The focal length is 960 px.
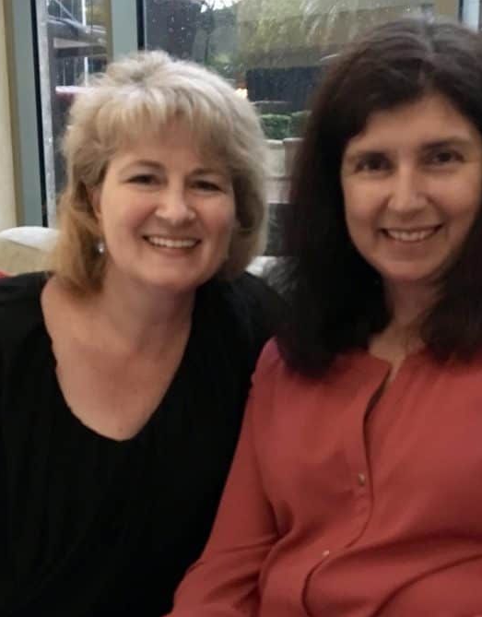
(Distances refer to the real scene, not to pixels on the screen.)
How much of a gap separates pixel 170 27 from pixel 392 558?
7.22 feet

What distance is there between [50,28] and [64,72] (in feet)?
0.48

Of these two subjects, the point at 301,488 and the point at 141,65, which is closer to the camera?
the point at 301,488

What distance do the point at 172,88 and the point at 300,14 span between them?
4.24 ft

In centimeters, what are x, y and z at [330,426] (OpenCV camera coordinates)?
(11, 14, 115)

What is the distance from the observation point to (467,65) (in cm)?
109

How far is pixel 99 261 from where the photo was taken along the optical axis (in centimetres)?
146

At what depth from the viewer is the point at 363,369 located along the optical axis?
1.18 metres

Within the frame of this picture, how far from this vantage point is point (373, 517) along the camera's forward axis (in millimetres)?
1082

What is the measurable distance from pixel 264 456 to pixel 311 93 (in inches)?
18.1

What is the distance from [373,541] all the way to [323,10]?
67.6 inches

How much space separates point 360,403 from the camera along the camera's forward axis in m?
1.14

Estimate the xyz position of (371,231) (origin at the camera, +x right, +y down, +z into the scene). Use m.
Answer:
(0.16, -0.09, 1.15)

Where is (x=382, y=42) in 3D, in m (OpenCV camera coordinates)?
(0.16, -0.31, 1.12)

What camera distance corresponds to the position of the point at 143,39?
3.00 meters

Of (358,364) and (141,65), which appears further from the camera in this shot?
(141,65)

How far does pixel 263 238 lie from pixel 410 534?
602 mm

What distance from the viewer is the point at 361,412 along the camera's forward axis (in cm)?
112

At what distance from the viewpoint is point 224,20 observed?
2.74m

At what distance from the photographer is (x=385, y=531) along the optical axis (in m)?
1.06
